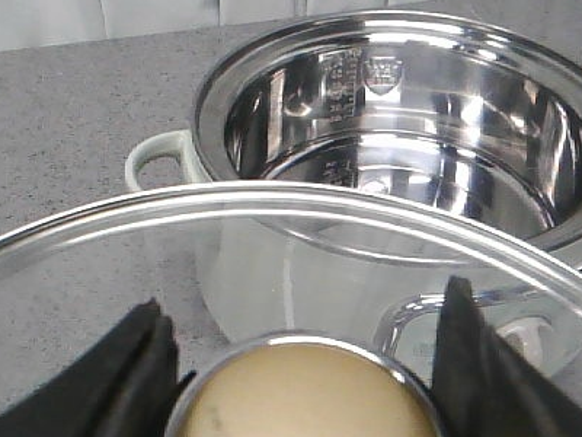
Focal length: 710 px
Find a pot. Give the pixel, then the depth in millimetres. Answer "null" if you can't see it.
422,144, 480 mm
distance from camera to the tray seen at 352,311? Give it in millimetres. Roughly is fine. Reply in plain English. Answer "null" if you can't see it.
null
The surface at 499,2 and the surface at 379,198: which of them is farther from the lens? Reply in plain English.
Of the surface at 499,2 and the surface at 379,198, the camera is farther from the surface at 499,2.
